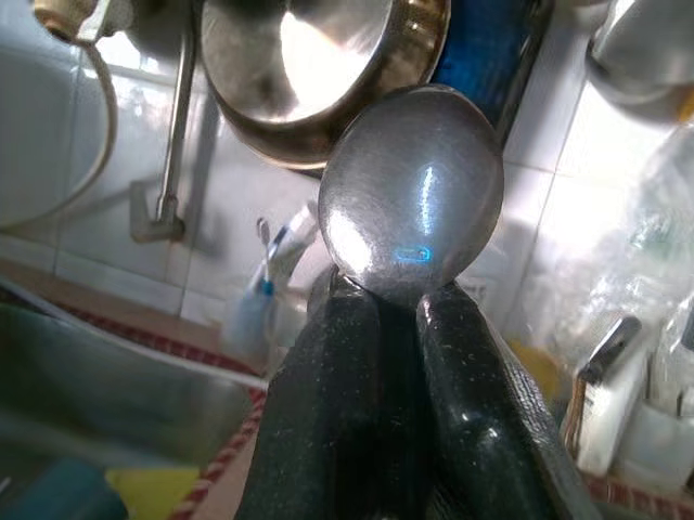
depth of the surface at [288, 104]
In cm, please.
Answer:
40.8 cm.
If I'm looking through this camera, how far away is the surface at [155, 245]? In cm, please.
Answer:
54.1 cm.
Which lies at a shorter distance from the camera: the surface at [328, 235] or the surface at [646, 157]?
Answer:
The surface at [328, 235].
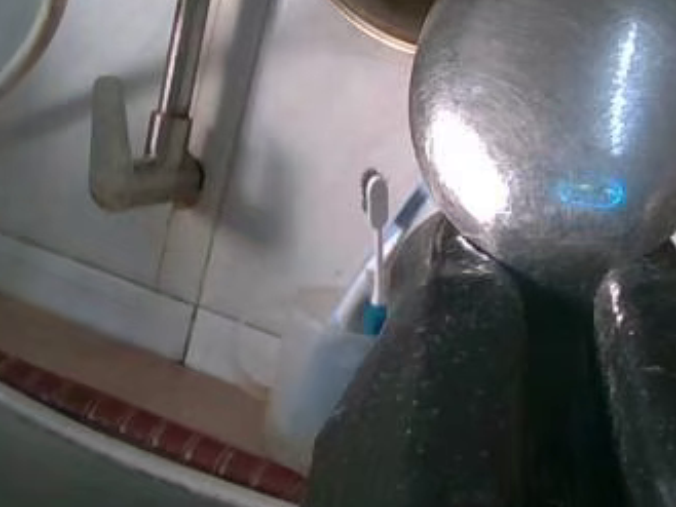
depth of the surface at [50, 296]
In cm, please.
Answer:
54.4 cm.
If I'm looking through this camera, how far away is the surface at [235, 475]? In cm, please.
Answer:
41.9 cm.
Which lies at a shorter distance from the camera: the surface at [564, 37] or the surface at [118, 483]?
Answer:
The surface at [564, 37].
